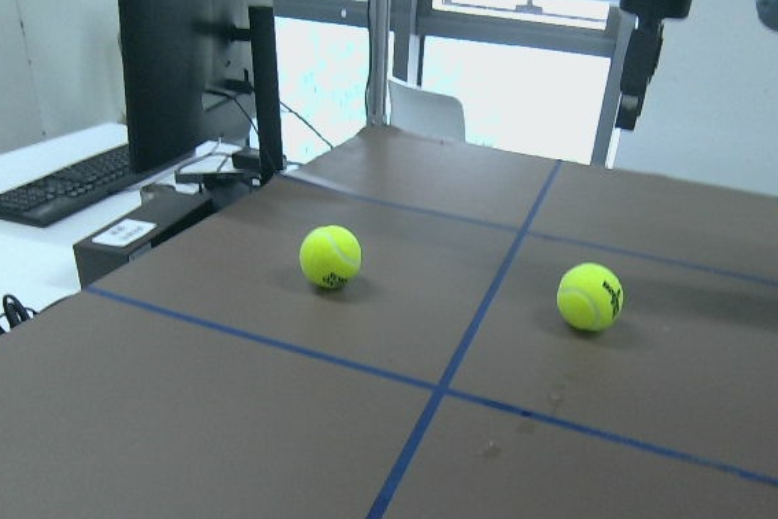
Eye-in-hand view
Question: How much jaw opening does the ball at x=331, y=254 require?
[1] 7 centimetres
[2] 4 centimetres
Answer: [1] 7 centimetres

